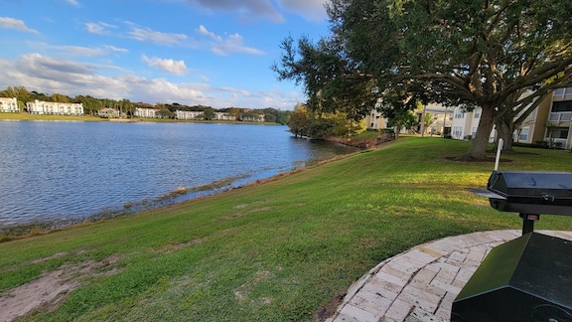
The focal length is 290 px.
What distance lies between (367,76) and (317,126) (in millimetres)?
48133

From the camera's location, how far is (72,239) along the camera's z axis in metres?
8.62

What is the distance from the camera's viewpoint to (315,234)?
4986 millimetres

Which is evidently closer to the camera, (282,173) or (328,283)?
(328,283)

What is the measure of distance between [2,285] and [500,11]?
13587 millimetres

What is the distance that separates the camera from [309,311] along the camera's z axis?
2.88 meters

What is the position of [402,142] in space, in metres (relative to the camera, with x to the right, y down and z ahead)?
(13.38, -2.09, 32.97)

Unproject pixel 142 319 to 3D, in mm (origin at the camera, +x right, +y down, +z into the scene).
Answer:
(-1533, 1698, 3120)

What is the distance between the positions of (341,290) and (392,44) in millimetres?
9160

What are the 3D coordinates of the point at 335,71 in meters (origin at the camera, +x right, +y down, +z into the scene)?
(2.00, -3.63, 11.75)

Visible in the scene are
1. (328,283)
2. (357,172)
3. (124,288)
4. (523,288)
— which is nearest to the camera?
(523,288)

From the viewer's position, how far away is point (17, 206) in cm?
1354

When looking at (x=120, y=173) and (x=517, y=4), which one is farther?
(x=120, y=173)

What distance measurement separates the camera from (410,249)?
13.7 ft

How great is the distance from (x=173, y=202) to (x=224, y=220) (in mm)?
8222

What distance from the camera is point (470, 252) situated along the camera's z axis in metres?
4.10

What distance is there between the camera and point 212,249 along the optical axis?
4895 millimetres

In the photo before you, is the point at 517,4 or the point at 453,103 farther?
the point at 453,103

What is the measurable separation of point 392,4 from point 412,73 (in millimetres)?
2424

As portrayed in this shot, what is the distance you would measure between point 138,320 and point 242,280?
3.84ft

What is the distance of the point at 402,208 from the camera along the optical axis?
6330 mm

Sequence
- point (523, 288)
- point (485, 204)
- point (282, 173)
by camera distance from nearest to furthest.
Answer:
point (523, 288), point (485, 204), point (282, 173)

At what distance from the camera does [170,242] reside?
6.00 metres
